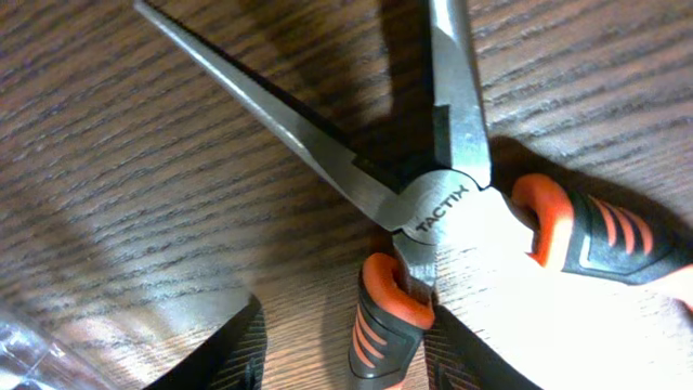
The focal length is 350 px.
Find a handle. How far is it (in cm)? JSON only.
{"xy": [393, 321], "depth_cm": 7.4}
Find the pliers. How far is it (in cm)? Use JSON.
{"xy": [441, 211], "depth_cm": 6.5}
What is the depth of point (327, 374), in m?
0.109
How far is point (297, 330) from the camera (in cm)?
9.9
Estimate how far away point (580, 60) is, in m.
0.067
